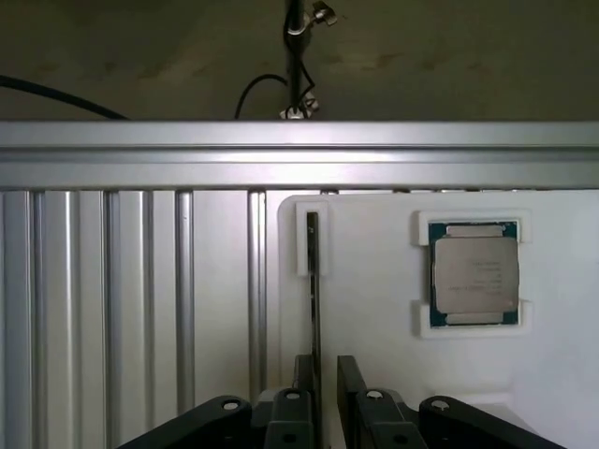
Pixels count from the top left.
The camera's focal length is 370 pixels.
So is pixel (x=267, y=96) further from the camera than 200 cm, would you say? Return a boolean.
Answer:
false
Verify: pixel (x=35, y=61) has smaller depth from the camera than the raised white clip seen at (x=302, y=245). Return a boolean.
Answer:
false
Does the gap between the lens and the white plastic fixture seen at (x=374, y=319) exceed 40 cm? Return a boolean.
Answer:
false
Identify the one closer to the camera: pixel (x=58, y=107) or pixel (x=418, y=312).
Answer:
pixel (x=418, y=312)
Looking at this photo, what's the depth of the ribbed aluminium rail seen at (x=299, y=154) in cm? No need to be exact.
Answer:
20
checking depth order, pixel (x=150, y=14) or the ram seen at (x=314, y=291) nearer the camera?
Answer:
ram seen at (x=314, y=291)
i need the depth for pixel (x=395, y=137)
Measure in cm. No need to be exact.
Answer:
20
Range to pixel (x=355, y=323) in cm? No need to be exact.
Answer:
19
